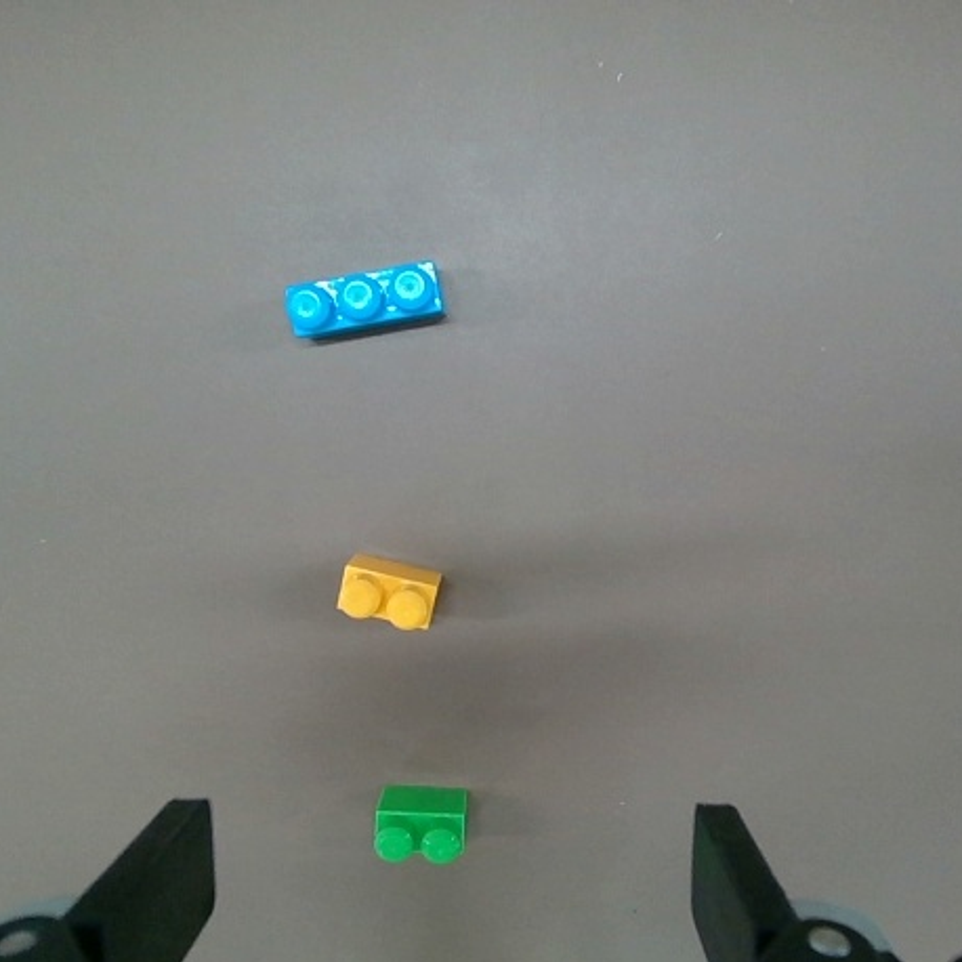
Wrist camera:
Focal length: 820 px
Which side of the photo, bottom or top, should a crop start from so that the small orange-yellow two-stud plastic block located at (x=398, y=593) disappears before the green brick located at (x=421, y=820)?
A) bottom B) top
B
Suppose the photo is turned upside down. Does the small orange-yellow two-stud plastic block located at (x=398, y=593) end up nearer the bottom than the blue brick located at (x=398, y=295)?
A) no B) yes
A
